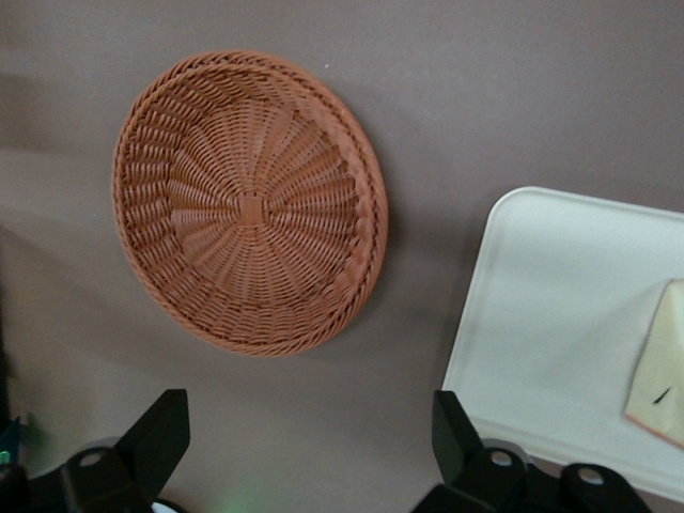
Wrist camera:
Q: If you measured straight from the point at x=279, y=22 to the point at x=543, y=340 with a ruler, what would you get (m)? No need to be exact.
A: 0.40
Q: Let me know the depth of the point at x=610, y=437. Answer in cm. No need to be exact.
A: 41
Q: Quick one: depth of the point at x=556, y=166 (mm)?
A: 360
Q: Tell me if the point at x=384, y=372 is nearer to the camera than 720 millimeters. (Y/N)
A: Y
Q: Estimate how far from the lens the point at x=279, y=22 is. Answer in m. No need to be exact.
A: 0.39
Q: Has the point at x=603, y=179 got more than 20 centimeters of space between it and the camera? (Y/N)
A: Y
